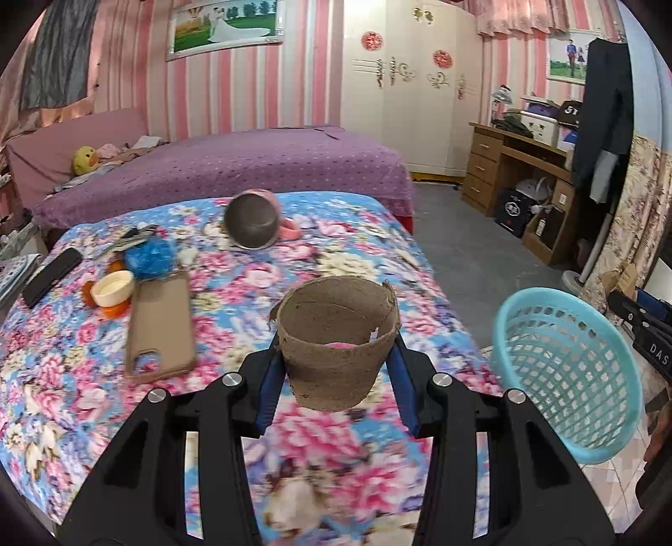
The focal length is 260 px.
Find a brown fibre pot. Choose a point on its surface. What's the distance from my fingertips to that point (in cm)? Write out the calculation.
Where the fingertips would meet: at (335, 335), depth ≈ 13.1 cm
Brown fibre pot: at (330, 310), depth ≈ 11.5 cm
Forward = object depth - fingertip depth = 11.5 - 13.1 = -1.6 cm
Right of the fingertips ≈ -0.2 cm
Down from the fingertips ≈ -1.6 cm
Straight-line distance = sqrt(forward^2 + right^2 + down^2) = sqrt((-1.6)^2 + (-0.2)^2 + (-1.6)^2) = 2.3 cm
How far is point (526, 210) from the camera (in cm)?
147.8
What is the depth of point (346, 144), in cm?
115.1
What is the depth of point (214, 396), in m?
0.064
